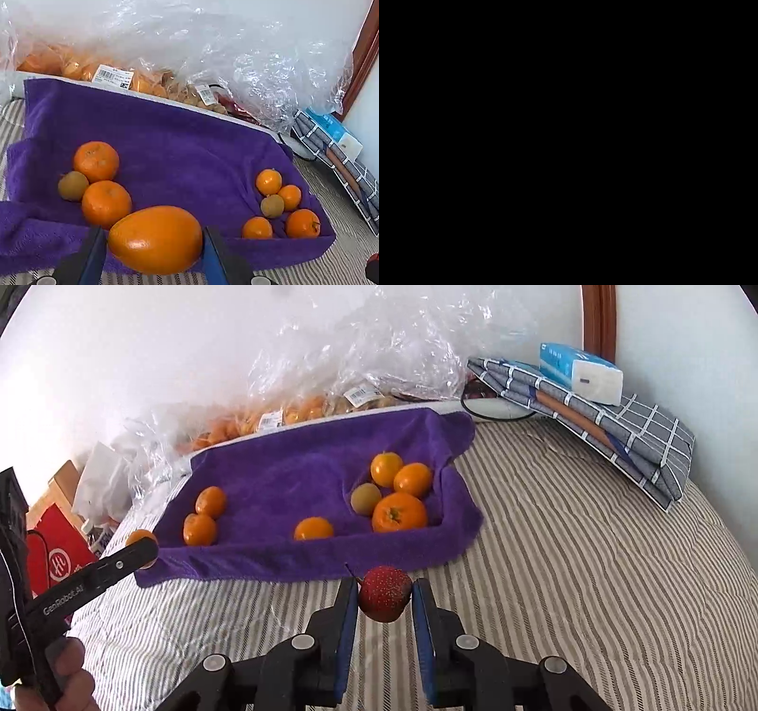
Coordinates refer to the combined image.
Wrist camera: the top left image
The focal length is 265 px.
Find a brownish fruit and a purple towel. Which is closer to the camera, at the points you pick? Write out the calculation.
Brownish fruit: at (72, 185), depth ~ 20.5 cm
Purple towel: at (170, 137), depth ~ 33.3 cm
Depths: 20.5 < 33.3
Answer: brownish fruit
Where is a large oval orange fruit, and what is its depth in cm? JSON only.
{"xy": [155, 239], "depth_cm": 10.4}
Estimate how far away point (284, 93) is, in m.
0.400
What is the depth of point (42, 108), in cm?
24.6
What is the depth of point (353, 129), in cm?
59.6
